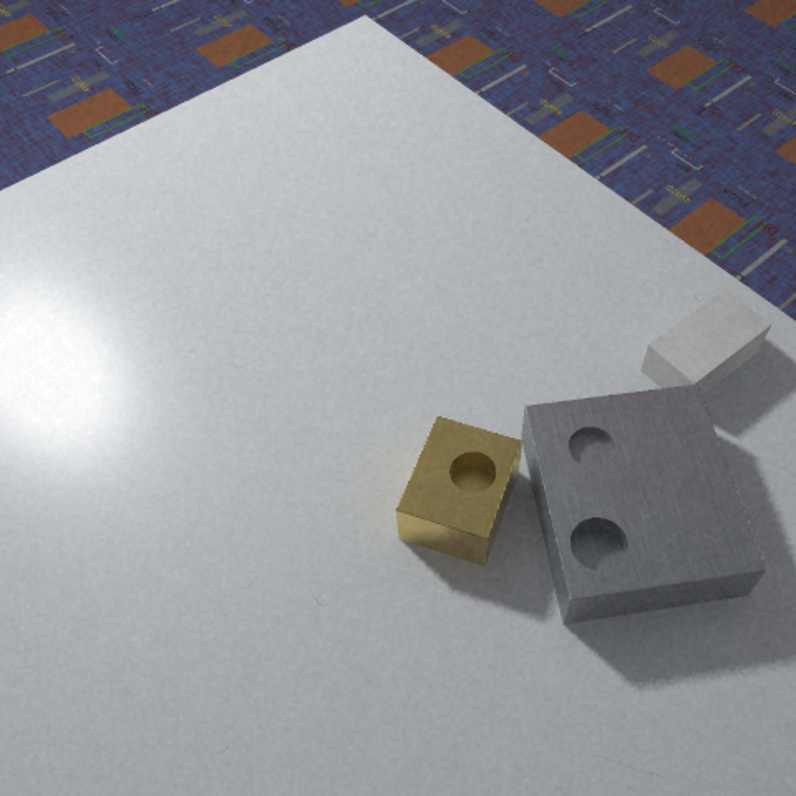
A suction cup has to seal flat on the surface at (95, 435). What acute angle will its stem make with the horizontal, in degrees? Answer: 90 degrees
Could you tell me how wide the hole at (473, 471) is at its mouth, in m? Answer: 0.028m
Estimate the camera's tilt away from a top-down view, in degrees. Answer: 34 degrees
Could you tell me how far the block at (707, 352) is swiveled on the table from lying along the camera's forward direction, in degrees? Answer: 58 degrees
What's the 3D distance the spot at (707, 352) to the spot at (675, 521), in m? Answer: 0.134m
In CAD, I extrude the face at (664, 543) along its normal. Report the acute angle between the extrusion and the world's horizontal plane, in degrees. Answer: 90 degrees
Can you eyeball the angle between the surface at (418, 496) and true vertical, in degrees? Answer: 90 degrees
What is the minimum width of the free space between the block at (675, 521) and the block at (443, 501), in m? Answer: 0.006m
